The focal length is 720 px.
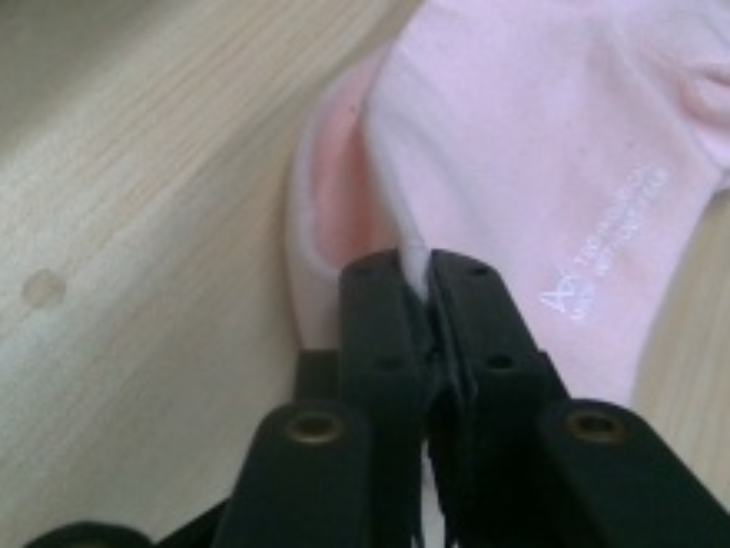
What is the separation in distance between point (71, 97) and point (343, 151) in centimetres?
4.8

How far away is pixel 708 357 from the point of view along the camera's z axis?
0.182 m

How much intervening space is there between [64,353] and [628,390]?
0.108 m

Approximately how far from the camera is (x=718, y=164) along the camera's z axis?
185mm

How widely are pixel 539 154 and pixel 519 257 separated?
0.032 metres

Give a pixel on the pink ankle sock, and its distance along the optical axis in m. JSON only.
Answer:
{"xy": [569, 117], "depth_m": 0.168}

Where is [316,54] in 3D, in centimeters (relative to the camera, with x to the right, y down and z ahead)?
(-1.0, -4.6, 15.0)

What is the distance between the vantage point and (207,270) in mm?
122

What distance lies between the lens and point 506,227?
0.470 ft

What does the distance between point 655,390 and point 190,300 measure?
110mm

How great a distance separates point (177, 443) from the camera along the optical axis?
110 millimetres

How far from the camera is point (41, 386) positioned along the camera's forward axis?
103 mm

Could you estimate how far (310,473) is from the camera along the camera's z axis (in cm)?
6.2

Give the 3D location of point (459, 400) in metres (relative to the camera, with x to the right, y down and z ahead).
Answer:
(0.010, 0.014, 0.079)

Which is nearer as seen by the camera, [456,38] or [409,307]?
[409,307]

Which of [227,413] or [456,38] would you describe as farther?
[456,38]

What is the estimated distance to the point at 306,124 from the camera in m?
0.133

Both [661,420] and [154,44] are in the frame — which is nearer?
[154,44]
